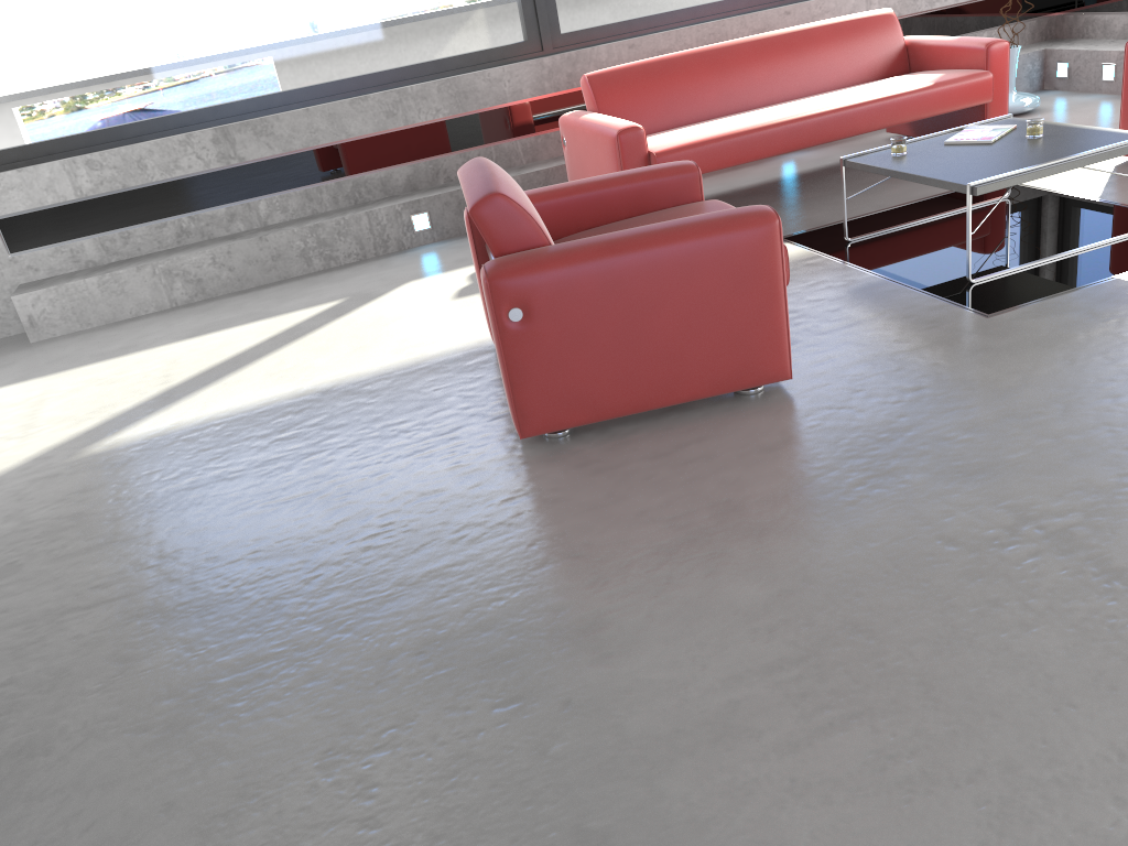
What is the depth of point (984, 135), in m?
4.785
